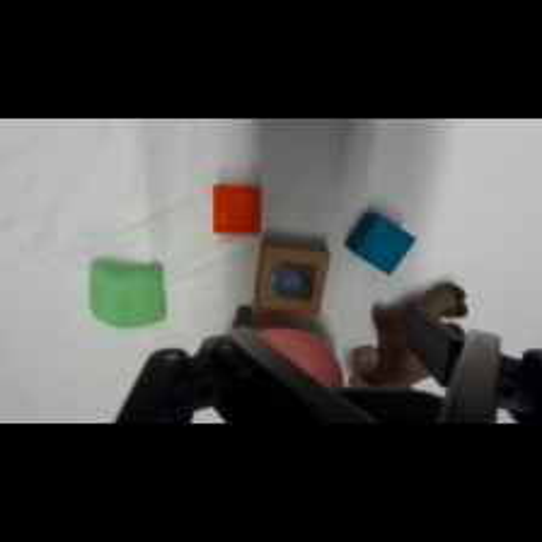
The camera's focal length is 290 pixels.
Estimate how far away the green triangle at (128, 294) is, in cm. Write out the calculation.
True size: about 8.8 cm
Edge pixels: (128, 262), (128, 327)
Size in pixels = 327 - 262 = 65 px
Distance = focal length * true size / size in pixels = 290 * 8.8 / 65 = 39.3 cm
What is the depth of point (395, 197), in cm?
39.4
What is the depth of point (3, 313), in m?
0.423
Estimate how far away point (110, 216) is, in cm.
39.1
